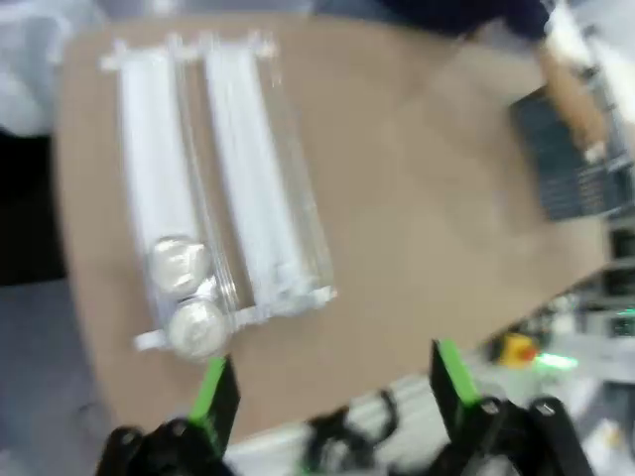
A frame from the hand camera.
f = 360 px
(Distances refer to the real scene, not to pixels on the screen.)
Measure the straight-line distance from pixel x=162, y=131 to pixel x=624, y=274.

301.5 centimetres or so.

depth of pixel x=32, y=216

About 70.5 centimetres.

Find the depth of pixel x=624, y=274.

206.5 centimetres.

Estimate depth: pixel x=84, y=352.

It's 105.9 centimetres away.

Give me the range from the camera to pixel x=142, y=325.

Roughly 37.3 centimetres from the viewpoint.

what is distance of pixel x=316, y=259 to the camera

Approximately 46.4 centimetres.

